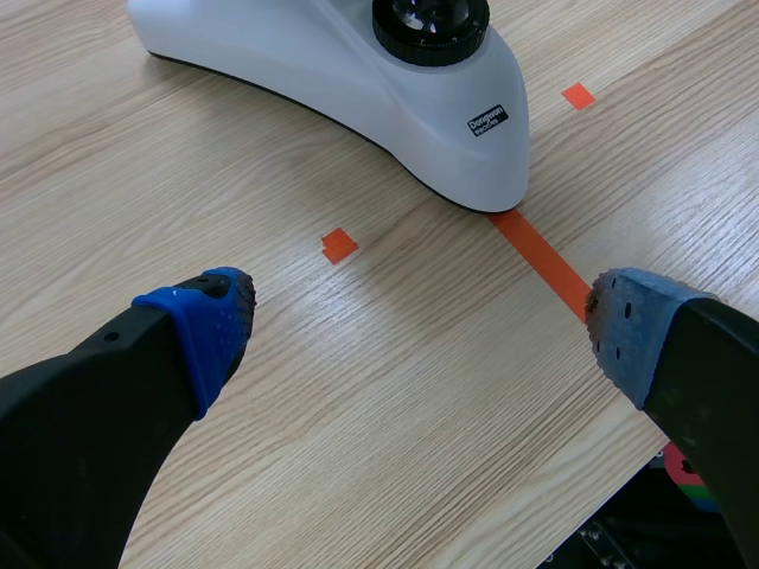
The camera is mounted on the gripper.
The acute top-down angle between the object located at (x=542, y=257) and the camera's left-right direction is 54 deg.
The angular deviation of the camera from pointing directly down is 22 deg.
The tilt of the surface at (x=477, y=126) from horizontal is 22 deg.
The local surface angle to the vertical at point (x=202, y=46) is 7 deg.
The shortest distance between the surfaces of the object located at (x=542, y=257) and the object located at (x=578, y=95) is 10.4cm.
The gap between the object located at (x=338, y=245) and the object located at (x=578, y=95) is 19.5cm.
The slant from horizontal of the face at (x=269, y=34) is 43 deg.
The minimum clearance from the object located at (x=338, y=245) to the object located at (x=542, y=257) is 8.8cm.
